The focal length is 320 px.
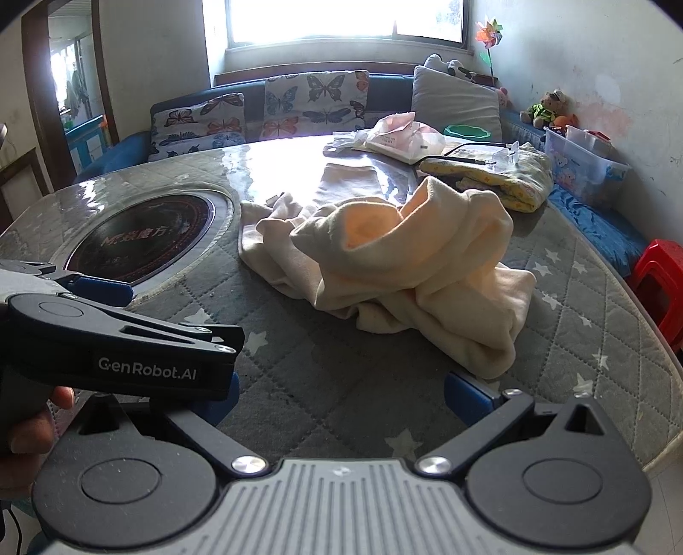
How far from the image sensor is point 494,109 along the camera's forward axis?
158.9 centimetres

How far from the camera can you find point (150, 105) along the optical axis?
157.9 cm

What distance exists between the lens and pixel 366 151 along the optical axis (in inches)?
20.98

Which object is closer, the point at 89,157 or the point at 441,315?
the point at 441,315

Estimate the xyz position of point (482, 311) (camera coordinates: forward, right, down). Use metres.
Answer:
(0.186, 0.089, 0.010)

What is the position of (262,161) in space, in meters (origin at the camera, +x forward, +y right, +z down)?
(0.508, -0.137, -0.234)

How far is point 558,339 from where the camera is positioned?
21.7cm

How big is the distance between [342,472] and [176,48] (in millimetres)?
2340

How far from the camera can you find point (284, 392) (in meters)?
0.196

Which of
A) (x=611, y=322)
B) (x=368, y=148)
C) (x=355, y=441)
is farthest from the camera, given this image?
(x=368, y=148)

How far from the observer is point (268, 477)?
0.053 metres

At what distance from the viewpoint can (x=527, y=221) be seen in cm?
35.4

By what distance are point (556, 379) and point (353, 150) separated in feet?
1.622

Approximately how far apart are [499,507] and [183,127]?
204.5cm

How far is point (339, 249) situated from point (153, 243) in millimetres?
295

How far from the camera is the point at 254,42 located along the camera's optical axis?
1940mm

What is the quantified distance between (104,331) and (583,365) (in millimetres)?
297

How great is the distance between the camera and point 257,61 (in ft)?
6.383

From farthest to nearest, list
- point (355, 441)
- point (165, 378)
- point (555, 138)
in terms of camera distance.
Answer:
1. point (555, 138)
2. point (355, 441)
3. point (165, 378)

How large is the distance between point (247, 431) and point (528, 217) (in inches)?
15.97

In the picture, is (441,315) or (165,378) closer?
(165,378)

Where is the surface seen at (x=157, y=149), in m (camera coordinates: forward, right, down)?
(1.479, -1.068, -0.848)

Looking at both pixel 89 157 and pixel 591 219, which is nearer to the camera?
pixel 591 219
